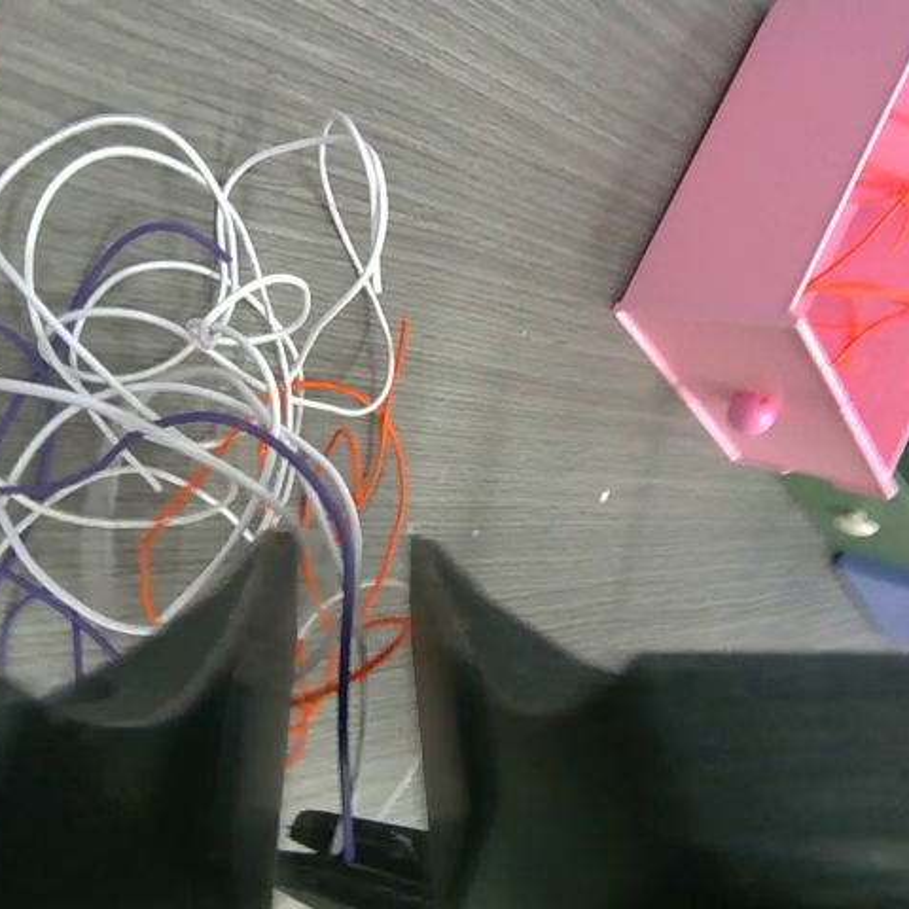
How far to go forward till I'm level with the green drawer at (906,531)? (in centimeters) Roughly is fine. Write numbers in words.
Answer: Fifteen centimetres
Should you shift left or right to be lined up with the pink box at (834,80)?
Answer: Right
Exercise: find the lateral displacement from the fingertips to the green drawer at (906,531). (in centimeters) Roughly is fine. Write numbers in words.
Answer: Thirty-one centimetres to the right
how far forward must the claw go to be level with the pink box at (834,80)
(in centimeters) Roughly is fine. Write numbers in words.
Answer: Twenty-one centimetres
